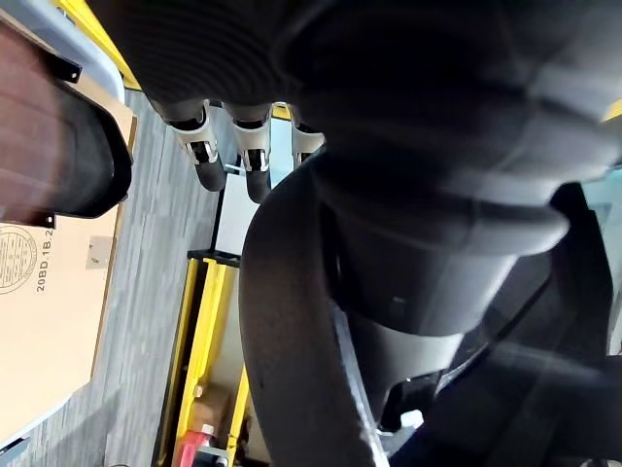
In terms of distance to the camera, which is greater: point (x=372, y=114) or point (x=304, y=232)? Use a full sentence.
Seen from the camera, of point (x=372, y=114) and point (x=304, y=232) the further one is point (x=304, y=232).
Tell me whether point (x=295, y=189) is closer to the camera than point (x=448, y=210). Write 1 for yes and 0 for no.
0
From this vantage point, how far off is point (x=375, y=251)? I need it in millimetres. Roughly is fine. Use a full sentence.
The depth at point (x=375, y=251) is 77 mm.
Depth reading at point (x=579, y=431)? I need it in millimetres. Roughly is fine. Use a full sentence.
The distance from the camera to point (x=579, y=431) comes out to 106 mm.
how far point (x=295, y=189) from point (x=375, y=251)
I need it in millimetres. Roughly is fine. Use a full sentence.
From point (x=295, y=189) to point (x=375, y=251) it is 32 mm.
